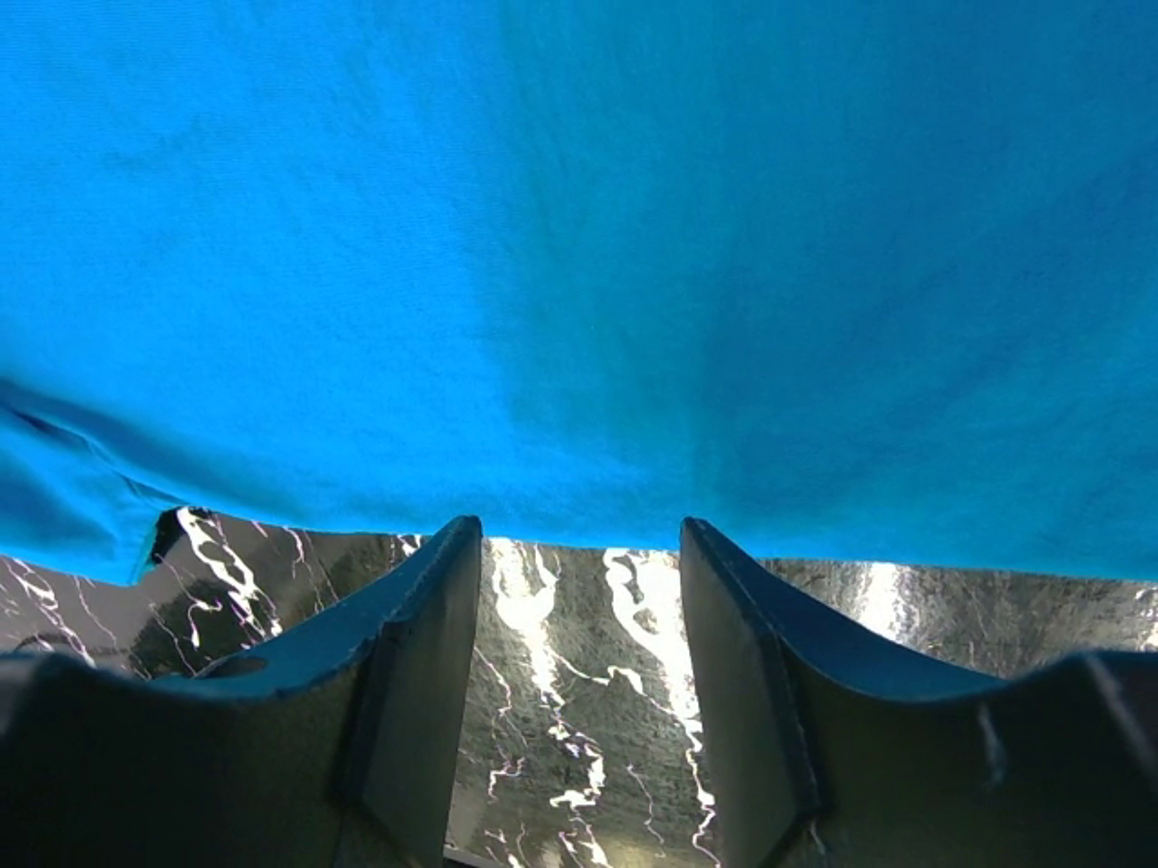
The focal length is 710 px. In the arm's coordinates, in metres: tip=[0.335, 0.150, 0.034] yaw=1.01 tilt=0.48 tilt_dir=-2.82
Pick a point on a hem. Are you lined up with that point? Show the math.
Hem: pixel (597, 516)
Where the gripper would land: (614, 475)
Offset right in the picture ≈ -0.004 m
Offset up in the picture ≈ -0.013 m
Picture right, in the arm's axes = (cos(yaw), sin(yaw)) = (cos(1.01), sin(1.01)) = (0.532, 0.847)
Picture up, in the arm's axes = (-sin(yaw), cos(yaw)) = (-0.847, 0.532)
Move = offset right × picture right + offset up × picture up = -0.004 × (0.532, 0.847) + (-0.013) × (-0.847, 0.532) = (0.009, -0.010) m
Target = tip + move = (0.335, 0.150) + (0.009, -0.010) = (0.344, 0.140) m
Length of the move = √(0.009² + (-0.010)²) = 0.013 m
Lined up (within 0.02 m)? 0.013 < 0.02, so yes
